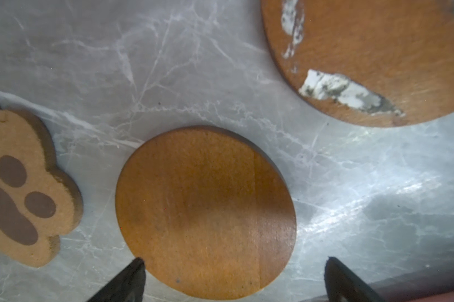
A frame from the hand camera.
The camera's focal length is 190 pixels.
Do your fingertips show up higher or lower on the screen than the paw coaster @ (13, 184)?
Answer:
In the image, the fingertips appear lower than the paw coaster @ (13, 184).
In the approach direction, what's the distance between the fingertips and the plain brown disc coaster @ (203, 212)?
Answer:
Approx. 2.1 cm.
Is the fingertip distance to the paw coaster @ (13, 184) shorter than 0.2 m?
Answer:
yes
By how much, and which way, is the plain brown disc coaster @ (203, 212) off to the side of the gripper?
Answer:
My estimate is 1.7 cm to the left.
